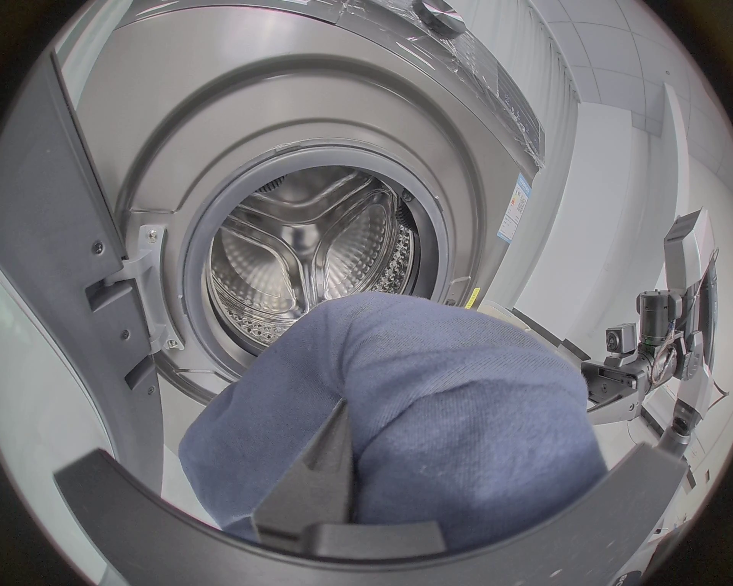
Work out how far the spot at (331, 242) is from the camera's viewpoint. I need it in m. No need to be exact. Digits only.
0.47
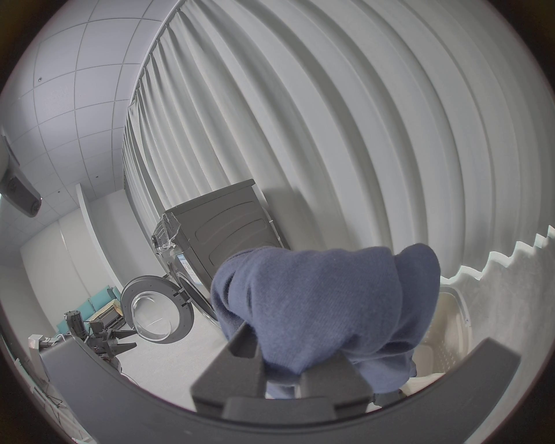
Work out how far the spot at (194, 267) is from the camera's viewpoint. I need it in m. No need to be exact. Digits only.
0.38
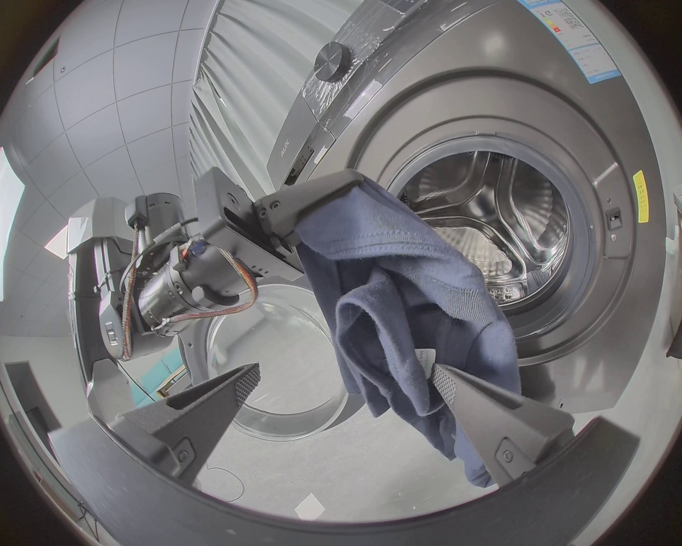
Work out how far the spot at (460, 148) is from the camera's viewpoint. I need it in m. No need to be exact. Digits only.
0.16
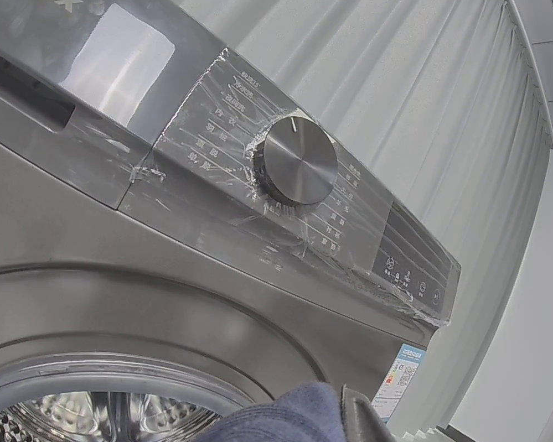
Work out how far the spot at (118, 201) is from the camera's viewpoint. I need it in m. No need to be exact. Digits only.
0.15
